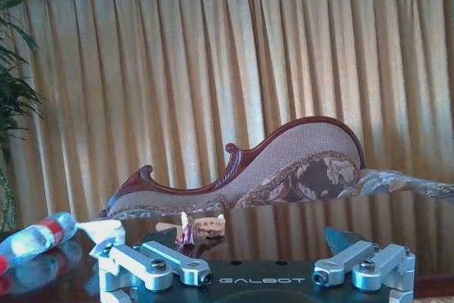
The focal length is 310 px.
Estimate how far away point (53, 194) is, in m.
2.586
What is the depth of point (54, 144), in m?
2.576
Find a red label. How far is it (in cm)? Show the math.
Location: (49, 223)
Edge pixels: (45, 219), (61, 240)
Apparent size = √((61 − 45)² + (240 − 219)²) = 26 px
True size ≈ 5.1 cm
Distance = focal length × true size / apparent size = 310 × 5.1 / 26 = 60.8 cm
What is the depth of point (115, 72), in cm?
252.1
